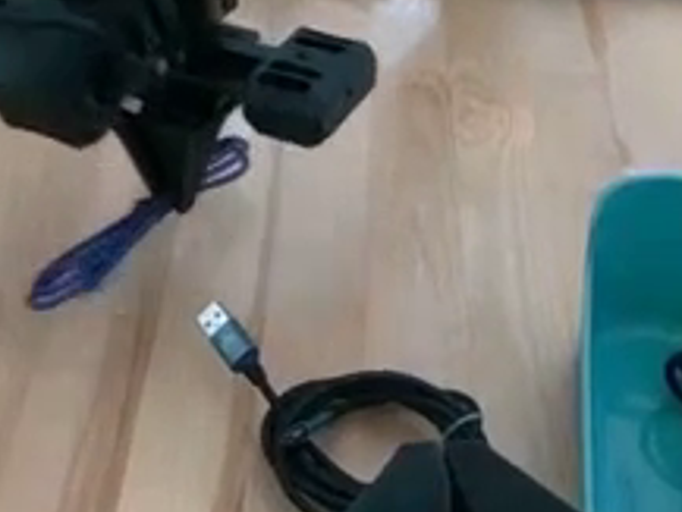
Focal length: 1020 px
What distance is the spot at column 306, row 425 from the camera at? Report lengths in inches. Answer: 15 in
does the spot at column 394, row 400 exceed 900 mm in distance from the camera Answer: no
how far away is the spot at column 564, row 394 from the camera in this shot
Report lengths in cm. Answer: 43 cm
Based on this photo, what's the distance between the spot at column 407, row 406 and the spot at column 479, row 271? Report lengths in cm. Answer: 10 cm
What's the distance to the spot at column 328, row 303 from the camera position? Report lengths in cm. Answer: 46 cm
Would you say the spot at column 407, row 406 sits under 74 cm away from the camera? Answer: yes
